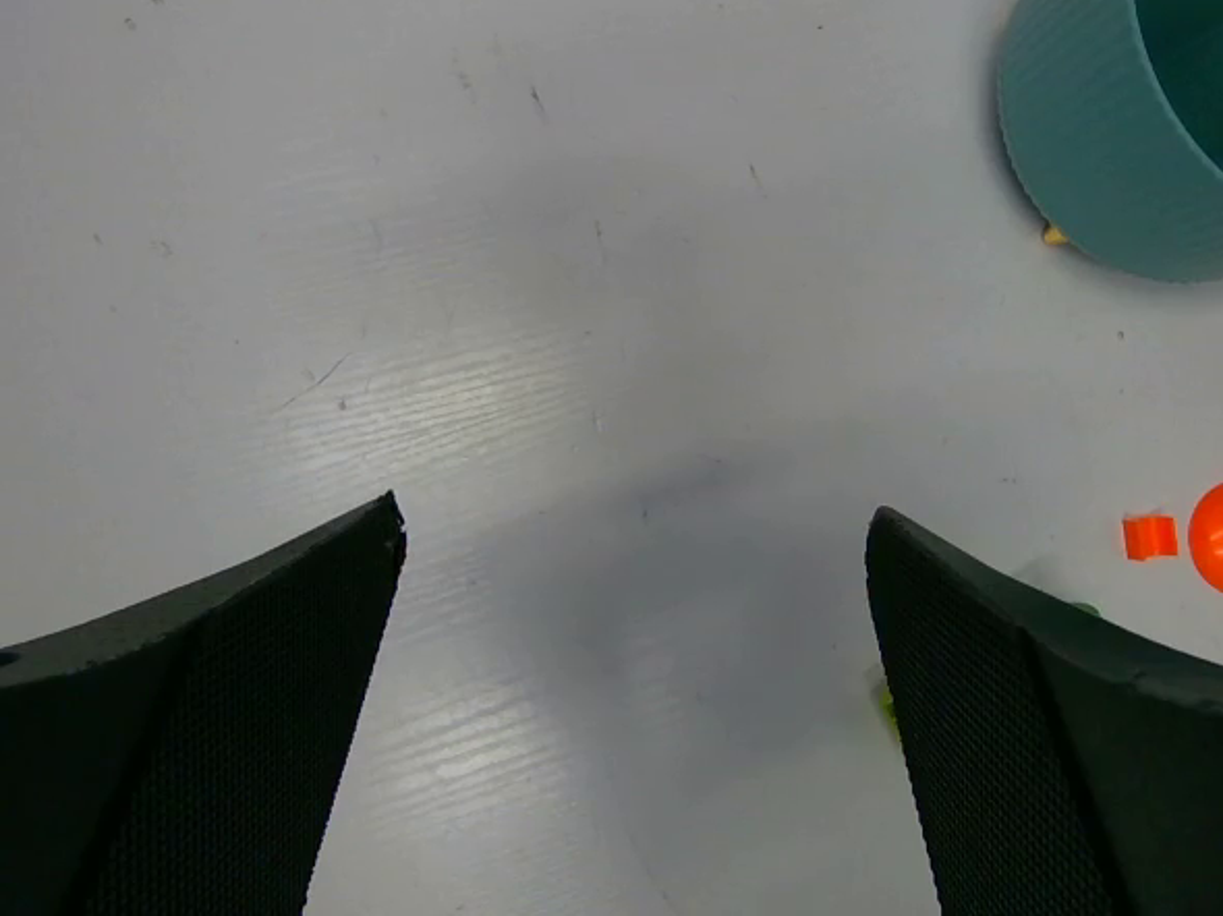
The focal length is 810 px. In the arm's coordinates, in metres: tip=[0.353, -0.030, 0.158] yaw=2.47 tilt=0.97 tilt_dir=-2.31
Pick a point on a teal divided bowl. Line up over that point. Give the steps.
Teal divided bowl: at (1199, 164)
Going straight down, the gripper lands at: (601, 504)
Offset right in the picture ≈ 0.165 m
Offset up in the picture ≈ 0.101 m
Picture right, in the arm's axes = (cos(yaw), sin(yaw)) = (cos(2.47), sin(2.47)) = (-0.783, 0.622)
Picture up, in the arm's axes = (-sin(yaw), cos(yaw)) = (-0.622, -0.783)
Move = offset right * picture right + offset up * picture up = 0.165 * (-0.783, 0.622) + 0.101 * (-0.622, -0.783) = (-0.192, 0.024) m
Goal = tip + move = (0.353, -0.030) + (-0.192, 0.024) = (0.161, -0.006) m
Length of the move = sqrt((-0.192)^2 + 0.024^2) = 0.193 m
Already lined up (within 0.02 m)? 0.193 >= 0.02, so no
